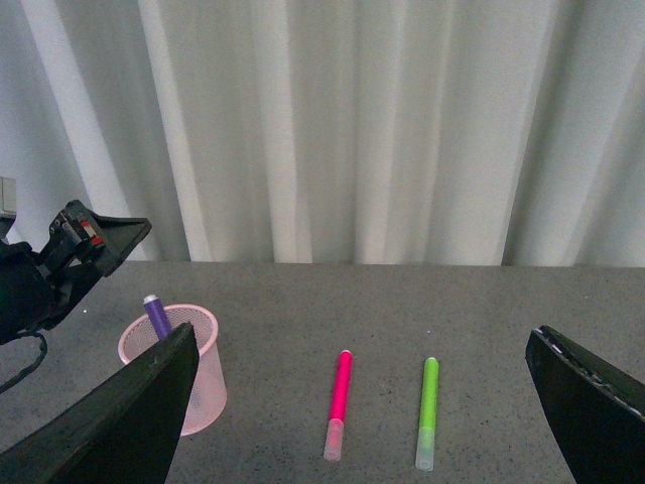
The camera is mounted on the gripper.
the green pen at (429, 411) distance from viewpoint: 393 millimetres
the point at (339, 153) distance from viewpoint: 620 millimetres
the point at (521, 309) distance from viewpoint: 548 millimetres
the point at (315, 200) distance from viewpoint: 631 millimetres
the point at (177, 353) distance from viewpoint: 88 millimetres
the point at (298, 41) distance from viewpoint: 501 millimetres
